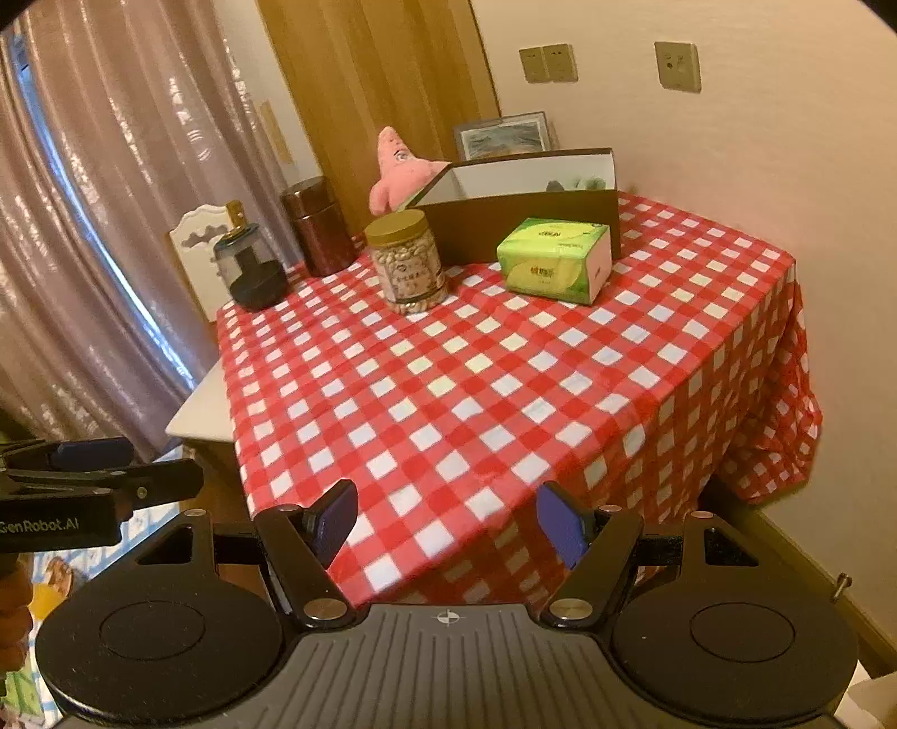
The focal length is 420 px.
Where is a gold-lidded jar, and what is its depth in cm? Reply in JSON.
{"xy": [400, 239], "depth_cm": 55.7}
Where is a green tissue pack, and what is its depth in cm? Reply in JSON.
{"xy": [555, 259], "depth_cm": 50.4}
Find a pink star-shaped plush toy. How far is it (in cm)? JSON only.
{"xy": [403, 173], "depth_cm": 80.6}
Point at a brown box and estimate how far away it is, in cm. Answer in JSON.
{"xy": [475, 203], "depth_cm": 60.2}
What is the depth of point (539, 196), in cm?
55.9
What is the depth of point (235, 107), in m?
1.244
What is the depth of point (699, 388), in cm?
43.3
